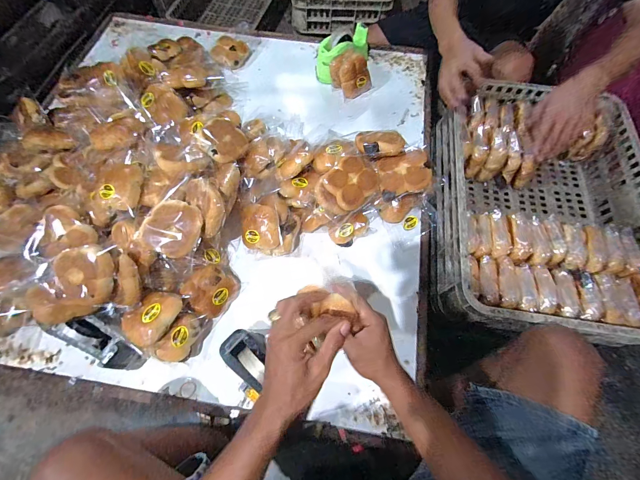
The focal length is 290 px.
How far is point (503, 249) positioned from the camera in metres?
0.584

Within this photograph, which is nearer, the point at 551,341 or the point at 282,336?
the point at 282,336

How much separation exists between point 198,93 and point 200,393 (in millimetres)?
789

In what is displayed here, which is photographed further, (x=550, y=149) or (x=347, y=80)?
(x=347, y=80)

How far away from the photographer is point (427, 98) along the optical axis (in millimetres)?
905

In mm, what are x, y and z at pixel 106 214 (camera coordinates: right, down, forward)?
(-469, -55, 629)

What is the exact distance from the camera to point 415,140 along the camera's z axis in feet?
2.776

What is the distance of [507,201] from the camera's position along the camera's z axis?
733mm

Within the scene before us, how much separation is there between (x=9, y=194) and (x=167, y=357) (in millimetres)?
577

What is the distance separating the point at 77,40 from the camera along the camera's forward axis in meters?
0.967

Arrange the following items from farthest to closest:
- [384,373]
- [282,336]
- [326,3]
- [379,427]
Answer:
[326,3]
[379,427]
[384,373]
[282,336]

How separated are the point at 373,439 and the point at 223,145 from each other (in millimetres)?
706

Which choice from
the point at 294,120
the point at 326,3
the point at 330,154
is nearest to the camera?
the point at 330,154

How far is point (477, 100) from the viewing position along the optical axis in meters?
0.728

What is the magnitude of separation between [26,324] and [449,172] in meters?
1.019

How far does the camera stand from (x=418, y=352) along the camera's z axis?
0.635 m

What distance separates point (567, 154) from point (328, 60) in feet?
2.311

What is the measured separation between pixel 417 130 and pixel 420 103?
10.9cm

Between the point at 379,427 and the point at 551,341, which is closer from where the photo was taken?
the point at 551,341

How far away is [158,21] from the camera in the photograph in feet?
3.378

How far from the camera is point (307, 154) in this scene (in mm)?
681

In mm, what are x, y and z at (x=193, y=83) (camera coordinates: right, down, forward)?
(-348, -432, 788)

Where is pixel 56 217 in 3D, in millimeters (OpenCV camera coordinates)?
(-533, -46, 579)
